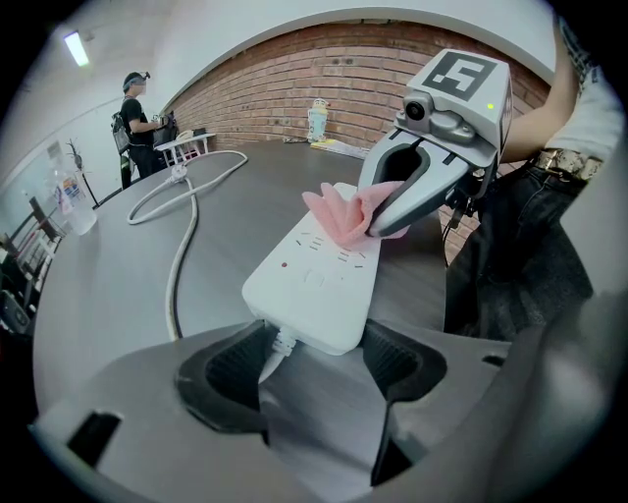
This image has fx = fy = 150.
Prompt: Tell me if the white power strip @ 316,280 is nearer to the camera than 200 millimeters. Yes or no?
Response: Yes.

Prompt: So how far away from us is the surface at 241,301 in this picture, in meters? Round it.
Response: 0.11 meters.

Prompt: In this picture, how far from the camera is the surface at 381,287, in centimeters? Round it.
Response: 14 centimeters.

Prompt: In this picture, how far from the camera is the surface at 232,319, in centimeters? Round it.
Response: 10 centimeters.

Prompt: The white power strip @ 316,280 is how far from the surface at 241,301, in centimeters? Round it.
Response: 7 centimeters.

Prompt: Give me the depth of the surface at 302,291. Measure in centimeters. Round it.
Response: 10 centimeters.

